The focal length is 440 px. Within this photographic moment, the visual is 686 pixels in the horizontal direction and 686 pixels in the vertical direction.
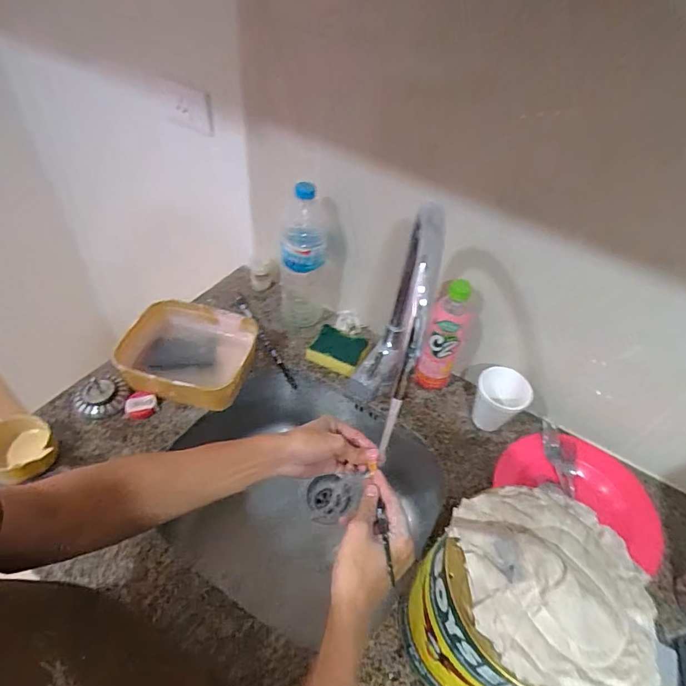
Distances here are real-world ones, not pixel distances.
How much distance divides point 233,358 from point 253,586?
379 millimetres

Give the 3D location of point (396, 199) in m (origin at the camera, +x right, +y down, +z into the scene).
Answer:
(0.077, -0.207, 0.641)

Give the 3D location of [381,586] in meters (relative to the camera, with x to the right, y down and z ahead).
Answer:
(0.037, 0.234, 0.426)

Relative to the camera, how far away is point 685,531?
2.077ft

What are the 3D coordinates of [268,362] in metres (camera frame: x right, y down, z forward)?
(-0.128, 0.034, 0.767)

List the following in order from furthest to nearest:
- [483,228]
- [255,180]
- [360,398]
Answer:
[255,180] > [360,398] > [483,228]

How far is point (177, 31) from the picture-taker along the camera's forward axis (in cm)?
63.4

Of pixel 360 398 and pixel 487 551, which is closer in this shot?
pixel 487 551

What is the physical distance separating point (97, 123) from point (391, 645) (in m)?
1.079

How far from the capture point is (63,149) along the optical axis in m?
1.020

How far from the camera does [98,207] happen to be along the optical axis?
1.095m

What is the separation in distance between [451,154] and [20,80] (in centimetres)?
94.5

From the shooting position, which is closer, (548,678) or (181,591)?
(548,678)

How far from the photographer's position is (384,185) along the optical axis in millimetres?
650

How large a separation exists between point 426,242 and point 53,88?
96.3 cm

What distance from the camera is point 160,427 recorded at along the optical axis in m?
0.662

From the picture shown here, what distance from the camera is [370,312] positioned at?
81.5cm

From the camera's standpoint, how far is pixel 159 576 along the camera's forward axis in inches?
20.79

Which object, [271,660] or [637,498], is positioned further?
[637,498]

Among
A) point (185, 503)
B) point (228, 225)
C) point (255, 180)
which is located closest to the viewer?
point (185, 503)

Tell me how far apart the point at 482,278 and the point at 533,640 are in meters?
0.458

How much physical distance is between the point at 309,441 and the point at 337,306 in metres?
0.360

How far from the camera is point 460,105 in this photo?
840mm
